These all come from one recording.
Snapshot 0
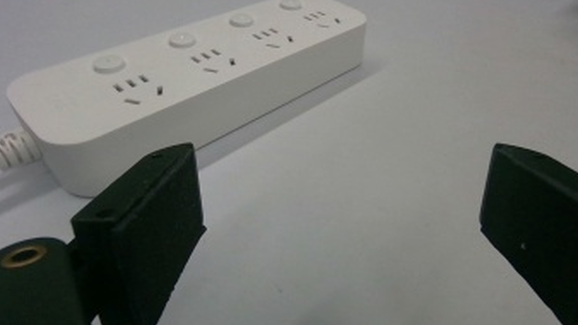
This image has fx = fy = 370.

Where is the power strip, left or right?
left
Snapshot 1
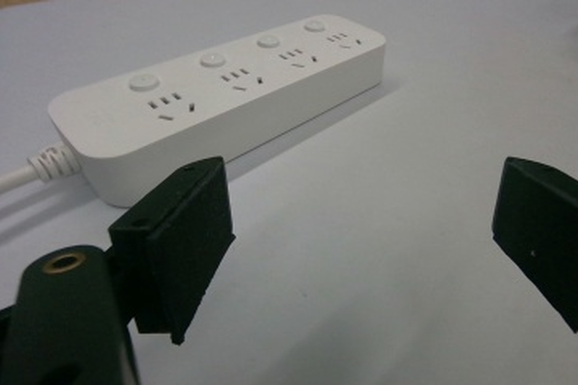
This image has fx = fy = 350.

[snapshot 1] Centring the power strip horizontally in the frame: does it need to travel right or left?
right
